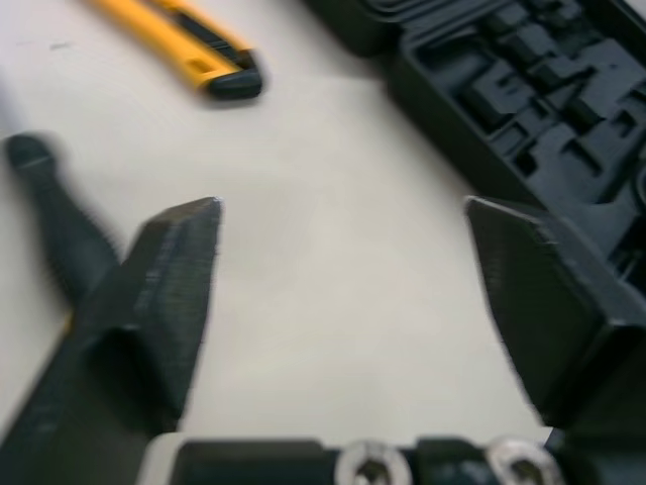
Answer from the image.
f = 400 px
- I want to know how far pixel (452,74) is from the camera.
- 0.223 metres
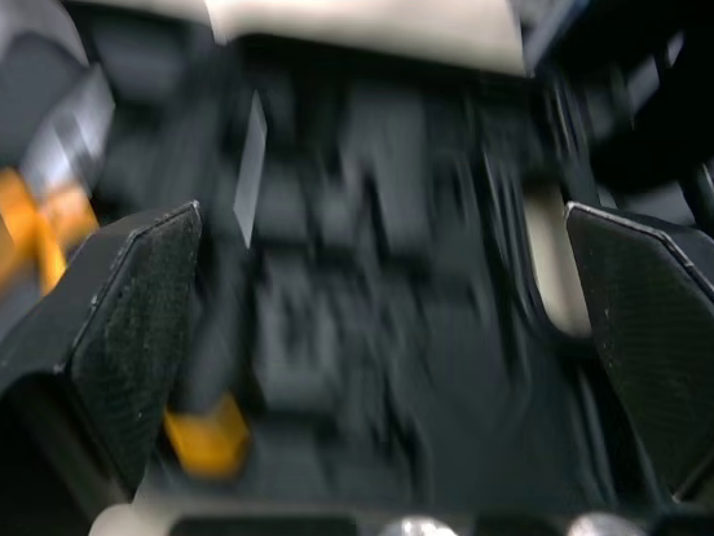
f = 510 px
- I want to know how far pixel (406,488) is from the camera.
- 0.170 metres
